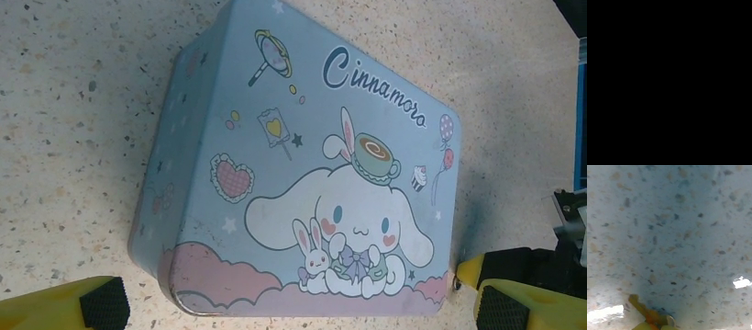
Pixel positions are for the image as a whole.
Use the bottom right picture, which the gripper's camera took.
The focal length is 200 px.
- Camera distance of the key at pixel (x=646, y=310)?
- ~0.090 metres
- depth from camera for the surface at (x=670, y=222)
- ~0.077 metres
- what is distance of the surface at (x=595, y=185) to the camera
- ~0.072 metres
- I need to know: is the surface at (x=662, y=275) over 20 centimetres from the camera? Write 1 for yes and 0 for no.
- 0
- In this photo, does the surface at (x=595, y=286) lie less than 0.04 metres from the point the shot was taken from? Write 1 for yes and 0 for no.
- 0
